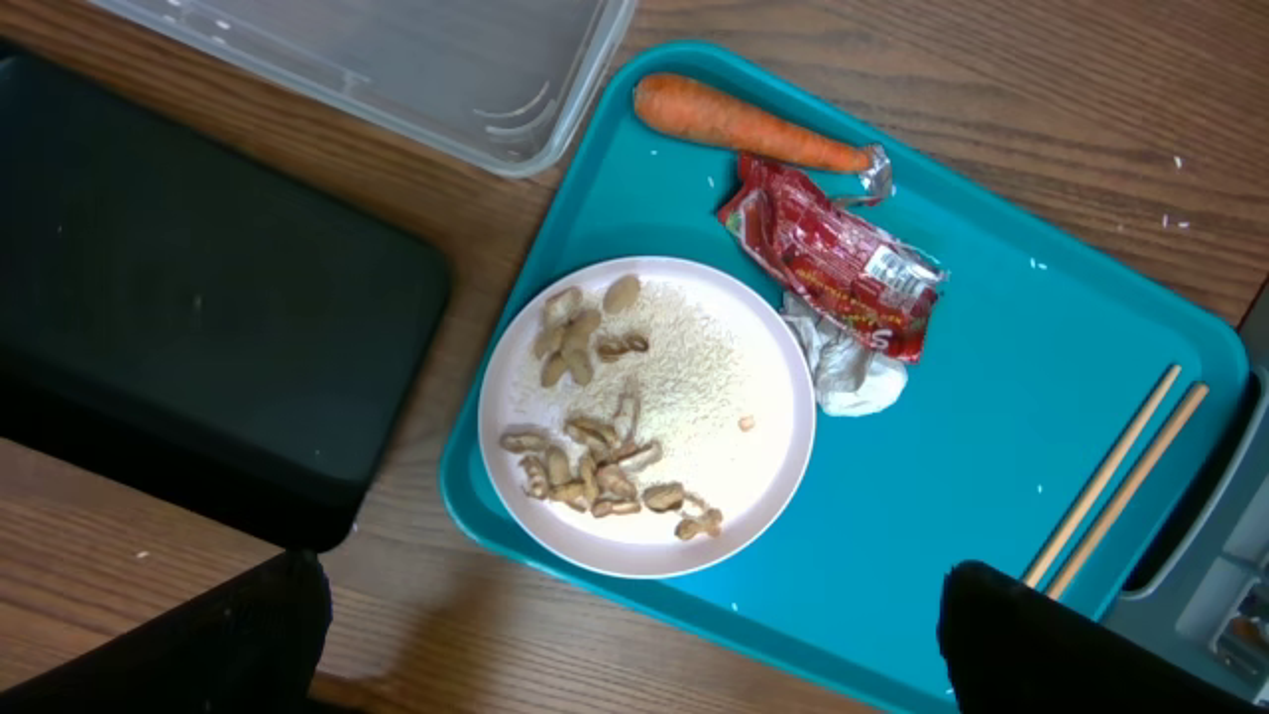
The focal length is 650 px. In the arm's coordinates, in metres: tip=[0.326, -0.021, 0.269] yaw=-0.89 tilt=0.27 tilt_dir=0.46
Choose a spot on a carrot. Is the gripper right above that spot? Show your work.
Carrot: pixel (685, 108)
Spot straight below the gripper: (605, 325)
Error right in the picture ≈ 0.040 m
Error up in the picture ≈ 0.112 m
Picture right, in the arm's axes = (cos(yaw), sin(yaw)) = (cos(-0.89), sin(-0.89)) = (0.629, -0.777)
Picture up, in the arm's axes = (-sin(yaw), cos(yaw)) = (0.777, 0.629)
Move = error right × picture right + error up × picture up = 0.040 × (0.629, -0.777) + 0.112 × (0.777, 0.629) = (0.112, 0.039) m
Target = tip + move = (0.326, -0.021) + (0.112, 0.039) = (0.438, 0.018) m
Length of the move = √(0.112² + 0.039²) = 0.119 m
Lined up (within 0.02 m)? 0.119 ≥ 0.02, so no
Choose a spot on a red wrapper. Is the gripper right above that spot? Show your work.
Red wrapper: pixel (835, 258)
Spot straight below the gripper: (605, 325)
Error right in the picture ≈ 0.124 m
Error up in the picture ≈ 0.037 m
Picture right, in the arm's axes = (cos(yaw), sin(yaw)) = (cos(-0.89), sin(-0.89)) = (0.629, -0.777)
Picture up, in the arm's axes = (-sin(yaw), cos(yaw)) = (0.777, 0.629)
Move = error right × picture right + error up × picture up = 0.124 × (0.629, -0.777) + 0.037 × (0.777, 0.629) = (0.107, -0.073) m
Target = tip + move = (0.326, -0.021) + (0.107, -0.073) = (0.433, -0.094) m
Length of the move = √(0.107² + (-0.073)²) = 0.130 m
Lined up (within 0.02 m)? 0.130 ≥ 0.02, so no
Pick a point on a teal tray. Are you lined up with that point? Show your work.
Teal tray: pixel (944, 478)
Spot straight below the gripper: (605, 325)
Error right in the picture ≈ 0.208 m
Error up in the picture ≈ -0.096 m
Picture right, in the arm's axes = (cos(yaw), sin(yaw)) = (cos(-0.89), sin(-0.89)) = (0.629, -0.777)
Picture up, in the arm's axes = (-sin(yaw), cos(yaw)) = (0.777, 0.629)
Move = error right × picture right + error up × picture up = 0.208 × (0.629, -0.777) + (-0.096) × (0.777, 0.629) = (0.056, -0.222) m
Target = tip + move = (0.326, -0.021) + (0.056, -0.222) = (0.382, -0.243) m
Length of the move = √(0.056² + (-0.222)²) = 0.229 m
Lined up (within 0.02 m)? 0.229 ≥ 0.02, so no
